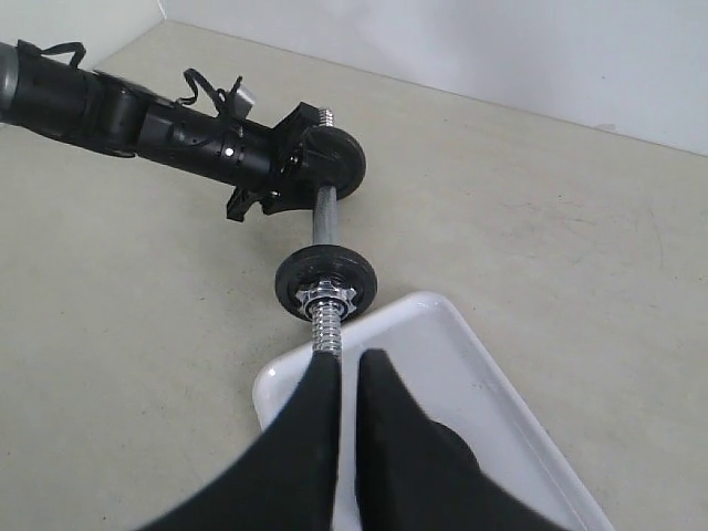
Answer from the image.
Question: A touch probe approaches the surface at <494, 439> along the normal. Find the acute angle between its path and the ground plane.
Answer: 90°

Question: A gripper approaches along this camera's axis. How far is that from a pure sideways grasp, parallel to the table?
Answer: 50°

